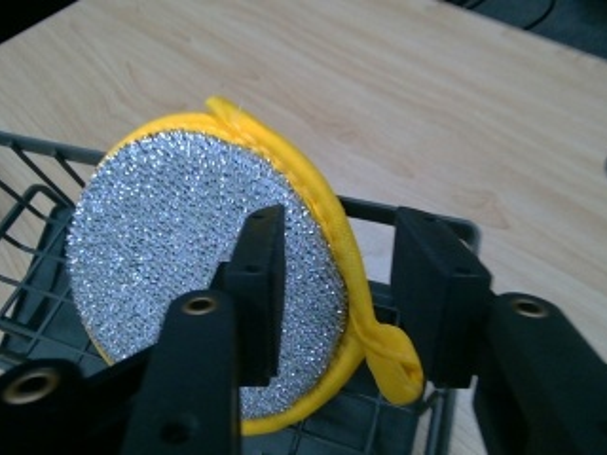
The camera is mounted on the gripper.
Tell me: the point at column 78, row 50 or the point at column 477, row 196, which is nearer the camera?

the point at column 477, row 196

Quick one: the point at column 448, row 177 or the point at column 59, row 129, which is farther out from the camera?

the point at column 59, row 129

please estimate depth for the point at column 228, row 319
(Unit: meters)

0.067 meters

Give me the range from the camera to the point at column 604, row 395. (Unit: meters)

0.052 meters

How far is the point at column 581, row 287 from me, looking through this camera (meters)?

0.221 meters

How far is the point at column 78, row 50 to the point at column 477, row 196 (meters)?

0.401 meters

